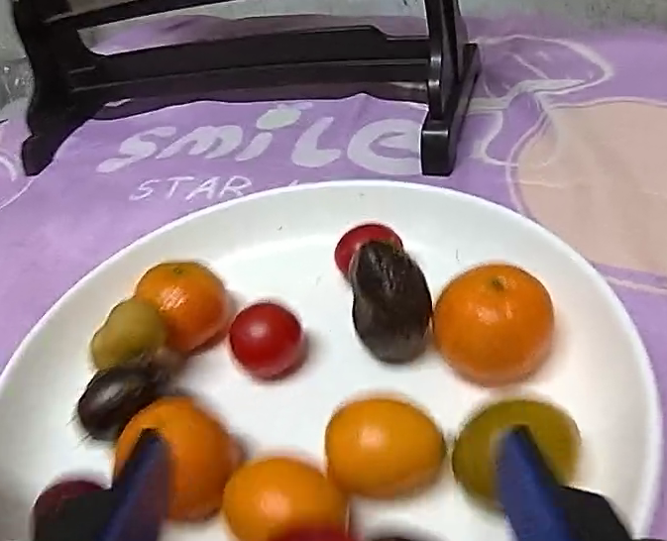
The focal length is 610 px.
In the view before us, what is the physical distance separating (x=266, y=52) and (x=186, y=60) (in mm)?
69

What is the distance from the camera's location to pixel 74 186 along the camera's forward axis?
0.404m

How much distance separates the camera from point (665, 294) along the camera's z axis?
0.795 feet

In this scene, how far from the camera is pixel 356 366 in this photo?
245 millimetres

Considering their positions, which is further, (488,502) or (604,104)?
(604,104)

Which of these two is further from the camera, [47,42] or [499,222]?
[47,42]

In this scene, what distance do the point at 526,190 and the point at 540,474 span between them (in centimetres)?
23.9

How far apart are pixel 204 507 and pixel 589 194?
0.785ft

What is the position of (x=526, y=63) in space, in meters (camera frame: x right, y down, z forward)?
(0.142, -0.153, 0.418)

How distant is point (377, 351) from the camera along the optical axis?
0.235 m

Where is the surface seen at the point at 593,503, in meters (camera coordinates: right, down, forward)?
(0.042, 0.038, 0.087)

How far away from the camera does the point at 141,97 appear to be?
0.473 metres

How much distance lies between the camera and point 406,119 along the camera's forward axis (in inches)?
15.52

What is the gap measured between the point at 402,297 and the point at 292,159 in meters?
0.179

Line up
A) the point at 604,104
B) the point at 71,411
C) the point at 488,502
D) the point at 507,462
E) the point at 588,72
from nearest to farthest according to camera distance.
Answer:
the point at 507,462, the point at 488,502, the point at 71,411, the point at 604,104, the point at 588,72

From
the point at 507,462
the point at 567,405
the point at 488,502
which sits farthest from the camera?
the point at 567,405

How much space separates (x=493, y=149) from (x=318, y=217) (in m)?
0.125

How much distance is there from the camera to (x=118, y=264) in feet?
0.927

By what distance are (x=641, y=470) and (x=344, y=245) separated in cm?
15.5

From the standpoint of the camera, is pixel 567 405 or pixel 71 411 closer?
pixel 567 405

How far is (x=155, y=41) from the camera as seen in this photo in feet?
1.827

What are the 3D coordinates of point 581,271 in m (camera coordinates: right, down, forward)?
(0.095, 0.000, 0.220)

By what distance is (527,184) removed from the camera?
0.317 metres
